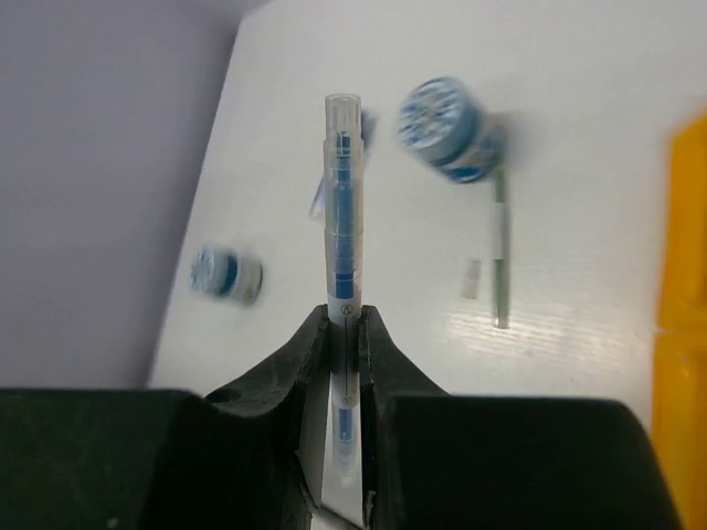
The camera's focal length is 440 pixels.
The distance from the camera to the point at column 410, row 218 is 42.2 cm.
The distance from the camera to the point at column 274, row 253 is 55.5 cm.
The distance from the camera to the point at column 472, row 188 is 38.3 cm.
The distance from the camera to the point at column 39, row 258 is 63.4 cm.
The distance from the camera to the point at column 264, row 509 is 6.4 cm.
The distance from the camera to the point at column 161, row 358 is 68.9 cm.
